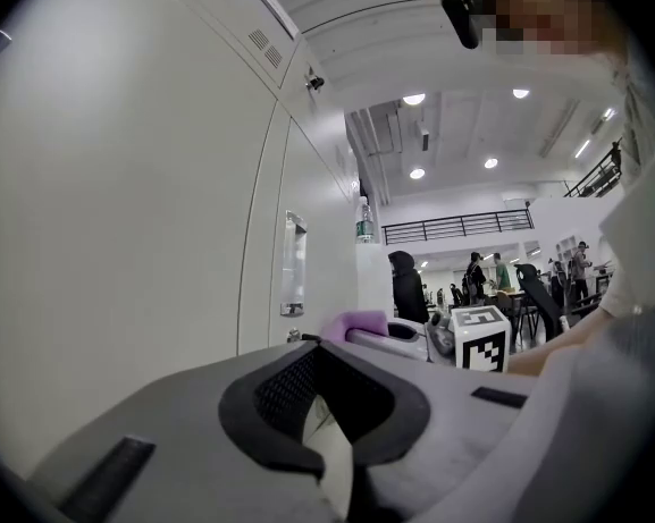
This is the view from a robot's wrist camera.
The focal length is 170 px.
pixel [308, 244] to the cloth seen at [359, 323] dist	12.2 centimetres.
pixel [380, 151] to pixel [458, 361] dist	512.8 centimetres.
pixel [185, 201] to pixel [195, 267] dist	4.0 centimetres.
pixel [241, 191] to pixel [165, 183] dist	5.8 centimetres.
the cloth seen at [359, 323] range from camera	21.7 centimetres.
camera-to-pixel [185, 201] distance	7.9 centimetres.
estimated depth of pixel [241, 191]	11.9 centimetres.
